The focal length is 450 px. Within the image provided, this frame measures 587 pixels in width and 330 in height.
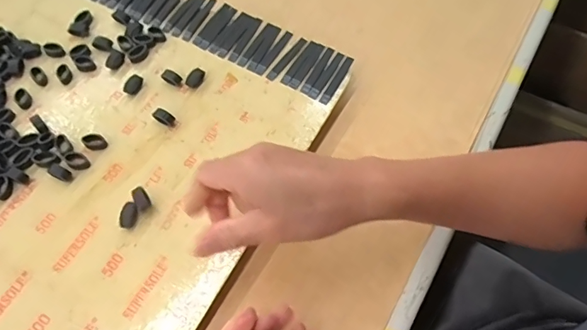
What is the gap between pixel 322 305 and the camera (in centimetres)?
37.7

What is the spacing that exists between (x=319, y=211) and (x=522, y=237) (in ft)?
0.62

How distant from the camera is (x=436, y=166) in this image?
0.33 meters

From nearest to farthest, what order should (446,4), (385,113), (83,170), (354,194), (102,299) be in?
(354,194) < (102,299) < (83,170) < (385,113) < (446,4)

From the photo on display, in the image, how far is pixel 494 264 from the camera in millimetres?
505

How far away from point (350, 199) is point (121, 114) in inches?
10.41

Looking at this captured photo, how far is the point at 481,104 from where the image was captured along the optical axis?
45.6 centimetres

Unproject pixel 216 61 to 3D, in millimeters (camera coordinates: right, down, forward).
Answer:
(-80, -107, 466)

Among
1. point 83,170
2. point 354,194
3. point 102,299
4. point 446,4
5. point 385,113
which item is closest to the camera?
point 354,194

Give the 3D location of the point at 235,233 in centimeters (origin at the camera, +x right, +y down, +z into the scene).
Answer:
(-3.9, 4.6, 30.5)

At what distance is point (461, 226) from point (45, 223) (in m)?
0.35

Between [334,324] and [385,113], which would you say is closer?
[334,324]

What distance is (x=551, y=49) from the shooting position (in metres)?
1.23

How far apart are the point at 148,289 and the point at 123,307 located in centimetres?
2.3

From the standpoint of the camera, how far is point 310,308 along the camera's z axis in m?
0.38

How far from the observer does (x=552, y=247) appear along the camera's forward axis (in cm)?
37.1

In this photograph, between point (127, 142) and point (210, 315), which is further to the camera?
point (127, 142)

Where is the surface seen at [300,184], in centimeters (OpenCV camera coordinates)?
(0.5, 1.3, 29.0)

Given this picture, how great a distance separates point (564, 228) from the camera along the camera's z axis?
36.4 centimetres

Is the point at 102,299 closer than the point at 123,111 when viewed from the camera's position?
Yes

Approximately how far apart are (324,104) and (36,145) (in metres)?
0.27

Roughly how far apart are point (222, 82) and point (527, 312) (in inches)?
16.11

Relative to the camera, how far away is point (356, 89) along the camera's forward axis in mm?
479
